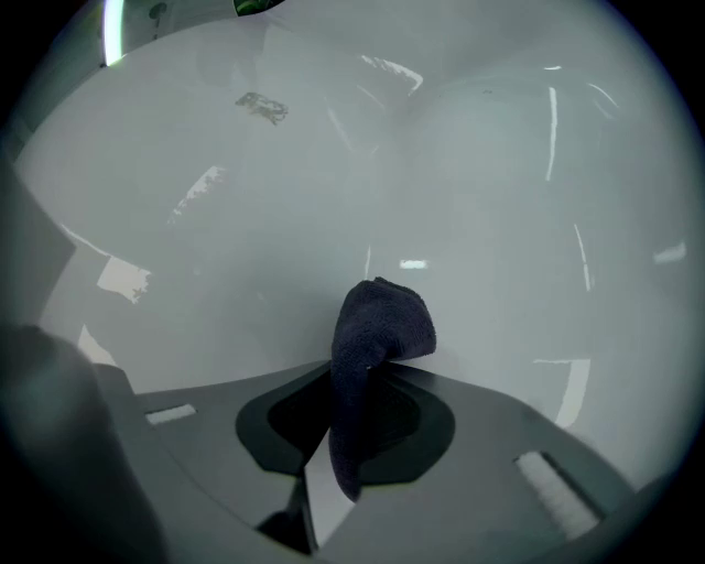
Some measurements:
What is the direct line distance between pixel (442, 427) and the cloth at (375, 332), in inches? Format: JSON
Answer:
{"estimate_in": 2.1}
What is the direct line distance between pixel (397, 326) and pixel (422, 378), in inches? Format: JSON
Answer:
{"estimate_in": 1.2}
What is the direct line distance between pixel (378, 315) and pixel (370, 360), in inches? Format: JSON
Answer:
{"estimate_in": 1.0}
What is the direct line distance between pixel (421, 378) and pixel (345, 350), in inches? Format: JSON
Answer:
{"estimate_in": 1.6}
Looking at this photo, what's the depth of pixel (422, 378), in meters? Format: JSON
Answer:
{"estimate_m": 0.071}
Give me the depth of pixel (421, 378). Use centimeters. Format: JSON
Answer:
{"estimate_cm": 7.1}
